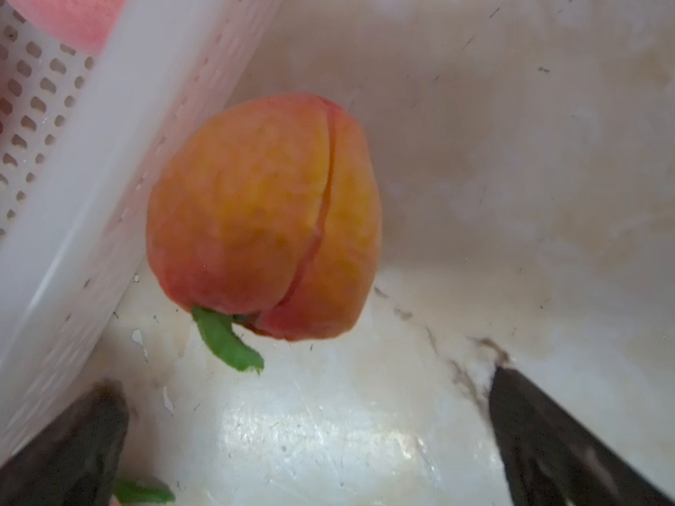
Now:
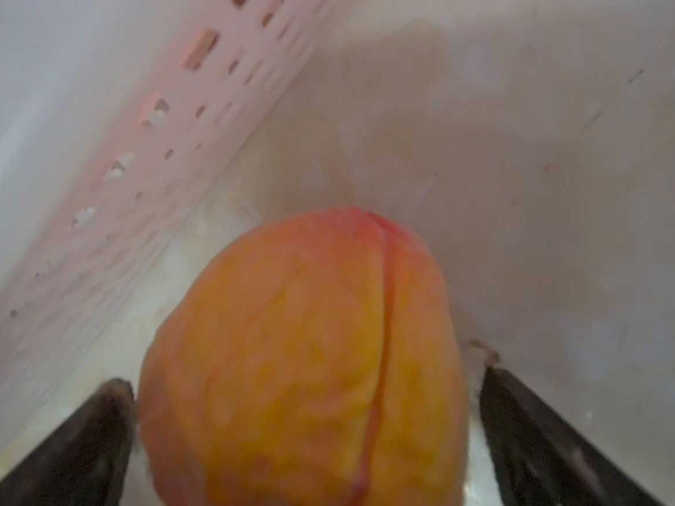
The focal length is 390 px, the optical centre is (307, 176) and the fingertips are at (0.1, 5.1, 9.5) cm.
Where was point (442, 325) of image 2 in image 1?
[365, 158]
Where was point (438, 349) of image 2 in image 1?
[363, 168]
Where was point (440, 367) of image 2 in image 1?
[364, 178]
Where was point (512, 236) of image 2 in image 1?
[413, 127]
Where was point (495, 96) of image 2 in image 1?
[403, 25]
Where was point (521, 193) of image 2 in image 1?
[420, 96]
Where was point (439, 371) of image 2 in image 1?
[364, 179]
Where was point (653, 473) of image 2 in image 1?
[499, 282]
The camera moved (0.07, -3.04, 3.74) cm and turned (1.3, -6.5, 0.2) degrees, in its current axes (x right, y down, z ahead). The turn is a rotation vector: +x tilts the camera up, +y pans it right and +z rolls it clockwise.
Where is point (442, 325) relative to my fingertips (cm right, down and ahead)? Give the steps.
Match in image 1: (365, 158)
Lens distortion: small
With the camera's turn undone = (365, 158) rotated by (-1.3, 6.5, -0.2) degrees = (411, 166)
Disparity in y = 166 − 325 = -159 px
Pixels from centre = 166 − 176 = -10 px
Depth = (focal length × move down − pixels from centre × move ahead) ÷ disparity = (390 × (-3.04) − (-10) × 3.74) ÷ (-159) = (-1185.6 − (-37.4)) ÷ (-159) = -1148.2 ÷ (-159) = 7.2 cm
Right of the camera ≈ 2.5 cm
Down from the camera ≈ 2.6 cm
Offset = (right, down, depth) − fingertips = (2.5, 2.6, 7.2) − (0.1, 5.1, 9.5) = (2.4, -2.5, -2.3) cm
Between the fingers? no
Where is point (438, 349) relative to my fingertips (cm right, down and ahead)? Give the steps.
Match in image 1: (363, 168)
Lens distortion: small
With the camera's turn undone = (363, 168) rotated by (-1.3, 6.5, -0.2) degrees = (409, 176)
Disparity in y = 176 − 349 = -173 px
Pixels from centre = 176 − 176 = 0 px
Depth = (focal length × move down − pixels from centre × move ahead) ÷ disparity = (390 × (-3.04) − 0 × 3.74) ÷ (-173) = (-1185.6 − 0) ÷ (-173) = -1185.6 ÷ (-173) = 6.9 cm
Right of the camera ≈ 2.3 cm
Down from the camera ≈ 2.9 cm
Offset = (right, down, depth) − fingertips = (2.3, 2.9, 6.9) − (0.1, 5.1, 9.5) = (2.2, -2.2, -2.6) cm
Between the fingers? no
